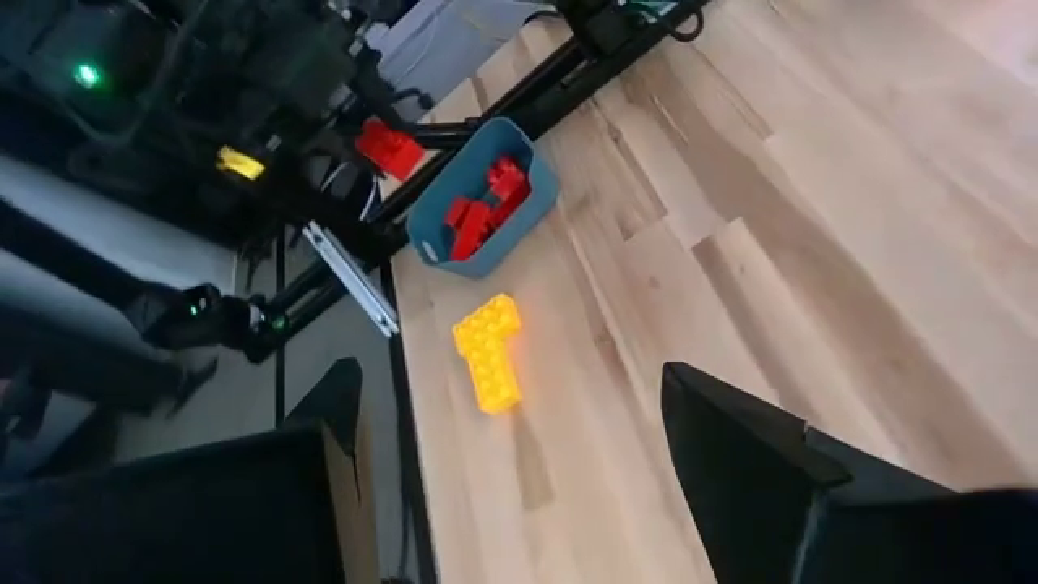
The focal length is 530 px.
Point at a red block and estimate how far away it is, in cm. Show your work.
Pixel: (383, 145)
Edge pixels: (363, 131), (414, 165)
Size in the image = √((414 - 363)² + (165 - 131)²) = 61 px
Real size ≈ 4.7 cm
Distance from the camera = focal length · real size / size in the image = 530 · 4.7 / 61 = 40.8 cm
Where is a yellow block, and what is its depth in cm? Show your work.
Pixel: (492, 323)
Edge pixels: (480, 309), (512, 405)
Size in the image = √((512 - 480)² + (405 - 309)²) = 101 px
Real size ≈ 9.6 cm
Distance from the camera = focal length · real size / size in the image = 530 · 9.6 / 101 = 50.4 cm
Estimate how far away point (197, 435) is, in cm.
269.1
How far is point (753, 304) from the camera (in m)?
0.374
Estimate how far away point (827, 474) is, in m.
0.062
